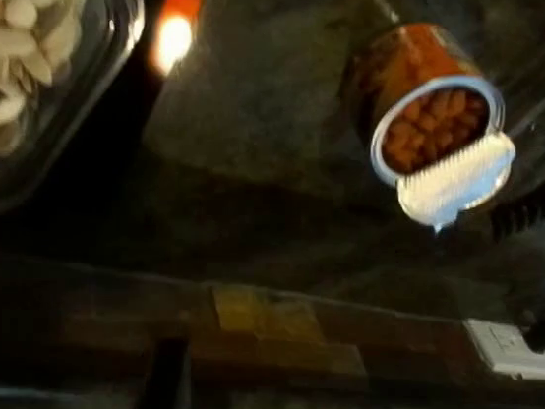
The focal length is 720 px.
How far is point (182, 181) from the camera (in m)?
0.504
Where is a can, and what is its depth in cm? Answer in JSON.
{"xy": [410, 76], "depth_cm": 40.9}
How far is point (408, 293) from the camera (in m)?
0.674
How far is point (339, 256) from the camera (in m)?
0.608
